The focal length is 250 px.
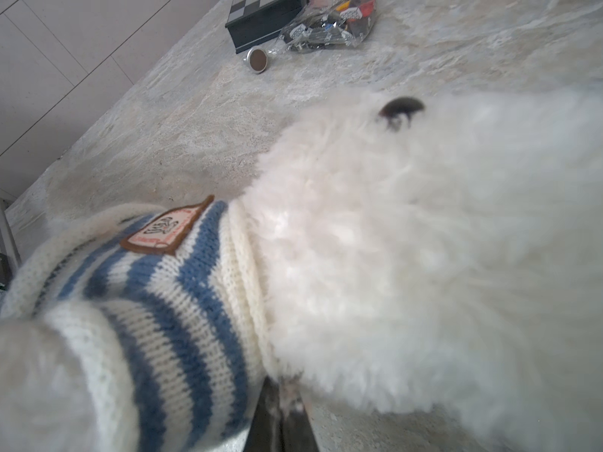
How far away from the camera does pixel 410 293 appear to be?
2.50 inches

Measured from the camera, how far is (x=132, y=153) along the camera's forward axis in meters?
0.371

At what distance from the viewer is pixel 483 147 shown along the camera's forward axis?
0.237ft

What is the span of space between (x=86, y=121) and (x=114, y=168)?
0.268 metres

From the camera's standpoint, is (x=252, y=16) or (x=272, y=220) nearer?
(x=272, y=220)

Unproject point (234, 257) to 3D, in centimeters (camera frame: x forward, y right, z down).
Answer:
(7.8, -2.1, 0.9)

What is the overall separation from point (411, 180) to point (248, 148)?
252 mm

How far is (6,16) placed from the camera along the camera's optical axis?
1.306 ft

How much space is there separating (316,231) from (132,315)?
54 millimetres

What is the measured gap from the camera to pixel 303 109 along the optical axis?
301 mm

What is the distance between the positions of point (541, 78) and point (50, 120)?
73.7 cm

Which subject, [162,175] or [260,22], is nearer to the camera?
[162,175]

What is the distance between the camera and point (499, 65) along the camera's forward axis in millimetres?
253

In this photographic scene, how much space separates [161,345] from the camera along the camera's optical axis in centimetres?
6.2

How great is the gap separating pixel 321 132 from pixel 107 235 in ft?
0.307

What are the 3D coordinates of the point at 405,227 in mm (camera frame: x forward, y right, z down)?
(69, 26, 1)

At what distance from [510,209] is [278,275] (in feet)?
0.201

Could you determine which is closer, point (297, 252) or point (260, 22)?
point (297, 252)

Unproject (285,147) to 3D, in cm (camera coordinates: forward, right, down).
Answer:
(9.6, -0.7, -2.7)

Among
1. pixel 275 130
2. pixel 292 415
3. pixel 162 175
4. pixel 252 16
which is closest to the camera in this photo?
pixel 292 415

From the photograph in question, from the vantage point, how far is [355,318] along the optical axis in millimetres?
67

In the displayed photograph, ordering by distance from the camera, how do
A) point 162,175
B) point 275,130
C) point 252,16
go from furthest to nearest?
point 252,16 > point 162,175 > point 275,130

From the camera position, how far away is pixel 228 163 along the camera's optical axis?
0.958 feet
